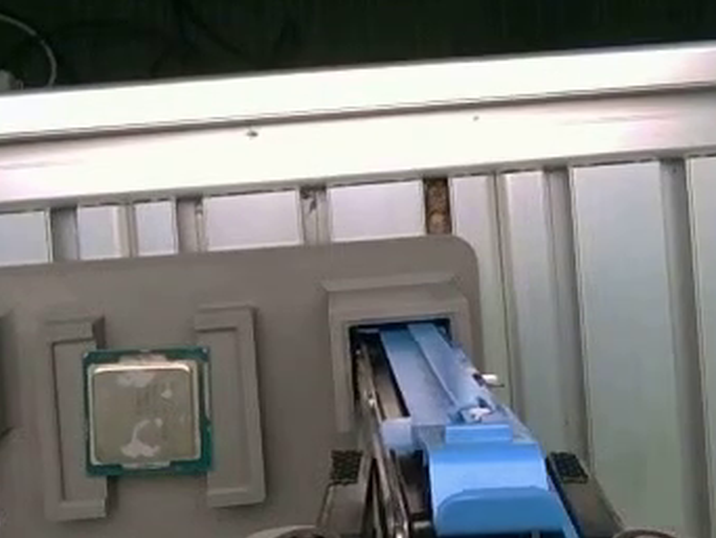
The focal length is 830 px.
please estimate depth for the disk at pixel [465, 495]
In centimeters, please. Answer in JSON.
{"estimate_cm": 11.3}
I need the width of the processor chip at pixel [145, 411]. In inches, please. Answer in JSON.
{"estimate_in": 1.4}
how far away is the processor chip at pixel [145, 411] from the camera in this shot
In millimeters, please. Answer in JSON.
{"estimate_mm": 239}
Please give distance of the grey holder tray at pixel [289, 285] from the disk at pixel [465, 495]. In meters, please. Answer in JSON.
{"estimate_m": 0.148}
